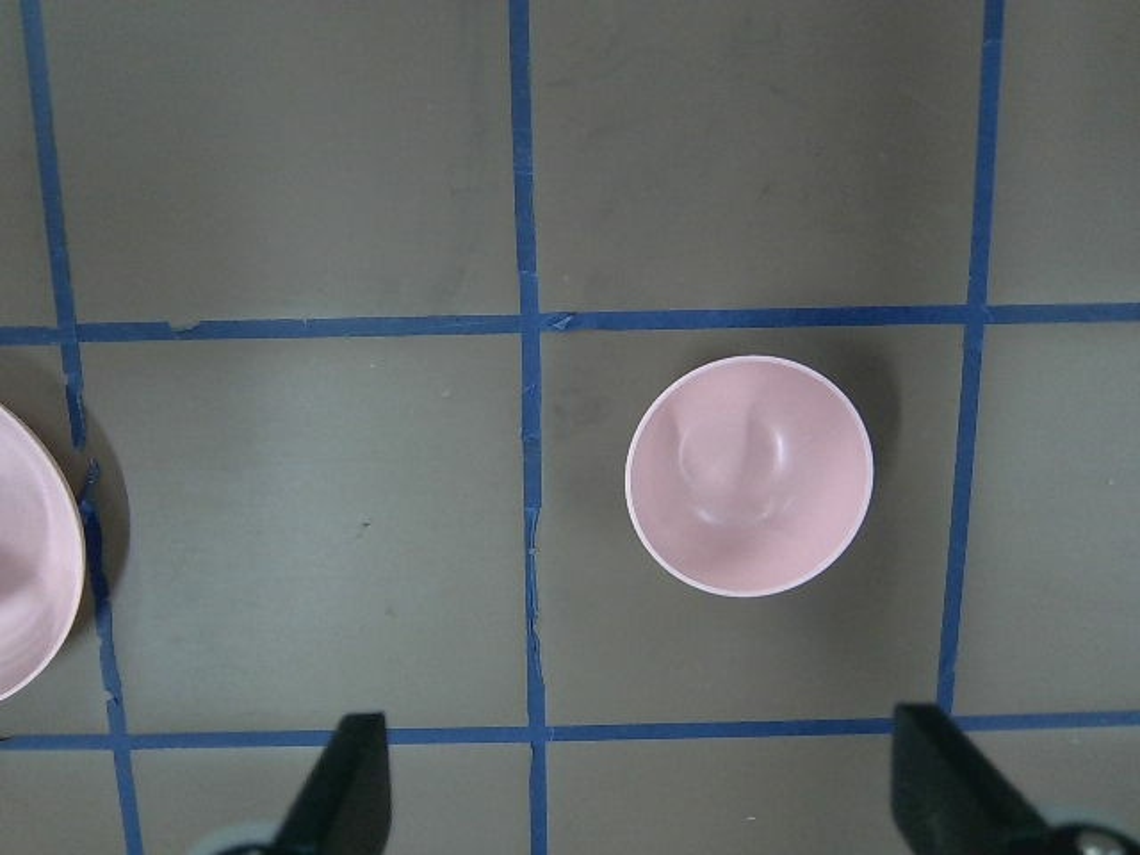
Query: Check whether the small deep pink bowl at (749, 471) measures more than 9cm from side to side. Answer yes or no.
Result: yes
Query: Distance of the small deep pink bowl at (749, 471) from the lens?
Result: about 44.6cm
